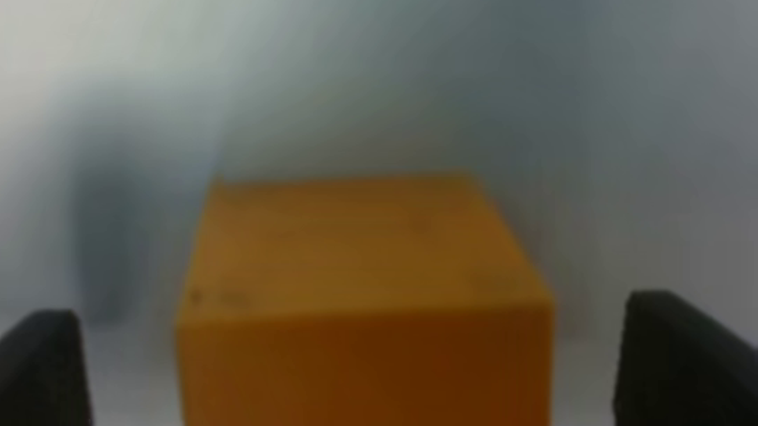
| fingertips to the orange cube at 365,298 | 1.3 in |
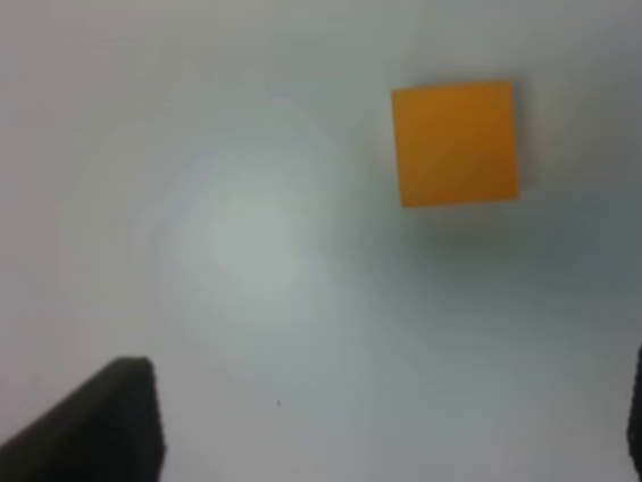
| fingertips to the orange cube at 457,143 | 5.2 in |
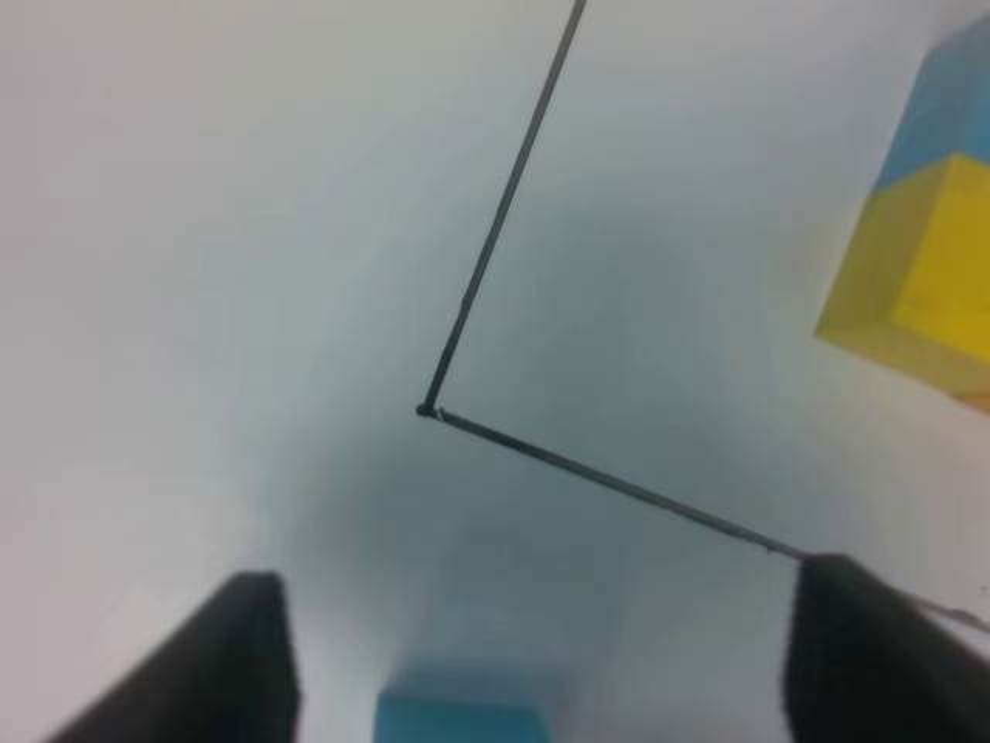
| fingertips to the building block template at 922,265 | 5.2 in |
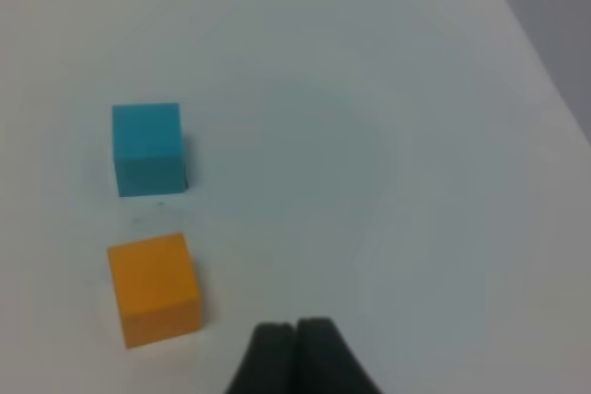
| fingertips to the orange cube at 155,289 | 9.5 in |
